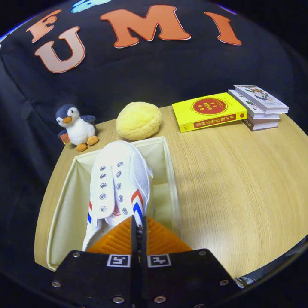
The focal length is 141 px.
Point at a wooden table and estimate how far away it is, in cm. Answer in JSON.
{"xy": [245, 180], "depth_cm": 28.8}
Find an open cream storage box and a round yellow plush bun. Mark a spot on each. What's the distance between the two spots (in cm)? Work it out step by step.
Open cream storage box: pixel (64, 206), depth ~ 23.5 cm
Round yellow plush bun: pixel (139, 120), depth ~ 44.2 cm
Difference in the image plane ~ 29.0 cm
Depth difference = 44.2 - 23.5 = 20.7 cm
Distance = sqrt(difference in the image plane**2 + depth difference**2) = sqrt(29.0**2 + 20.7**2) = 35.6 cm
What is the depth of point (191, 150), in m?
0.416
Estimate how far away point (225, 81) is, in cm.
48.6
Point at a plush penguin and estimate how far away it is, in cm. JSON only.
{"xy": [76, 127], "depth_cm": 52.1}
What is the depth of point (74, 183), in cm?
28.0
